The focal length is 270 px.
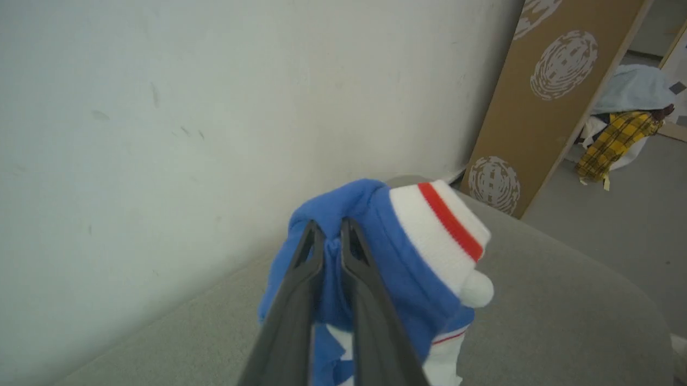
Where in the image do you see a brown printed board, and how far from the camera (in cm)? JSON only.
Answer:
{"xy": [545, 107], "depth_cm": 74.1}

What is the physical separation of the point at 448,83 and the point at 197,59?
2.024 ft

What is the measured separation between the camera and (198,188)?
16.51 inches

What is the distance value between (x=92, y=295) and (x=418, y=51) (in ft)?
2.424

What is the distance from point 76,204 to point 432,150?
0.814 m

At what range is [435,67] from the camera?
2.123 ft

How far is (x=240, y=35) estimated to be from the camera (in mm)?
348

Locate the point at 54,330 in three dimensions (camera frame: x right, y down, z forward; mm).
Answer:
(-431, 206, 379)

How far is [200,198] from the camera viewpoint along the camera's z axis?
1.410 ft

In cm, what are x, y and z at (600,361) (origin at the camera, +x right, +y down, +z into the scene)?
(30.9, 20.3, 31.0)

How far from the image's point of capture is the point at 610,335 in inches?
13.16

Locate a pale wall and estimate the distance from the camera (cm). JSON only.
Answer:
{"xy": [158, 107], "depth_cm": 33.1}

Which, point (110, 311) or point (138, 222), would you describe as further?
point (110, 311)

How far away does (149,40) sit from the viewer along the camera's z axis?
0.960ft

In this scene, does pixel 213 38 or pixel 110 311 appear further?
pixel 110 311

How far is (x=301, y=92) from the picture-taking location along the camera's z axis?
449 mm

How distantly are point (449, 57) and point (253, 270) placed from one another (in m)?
0.656

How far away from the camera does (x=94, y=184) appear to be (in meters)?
0.327

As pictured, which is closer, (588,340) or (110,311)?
(588,340)
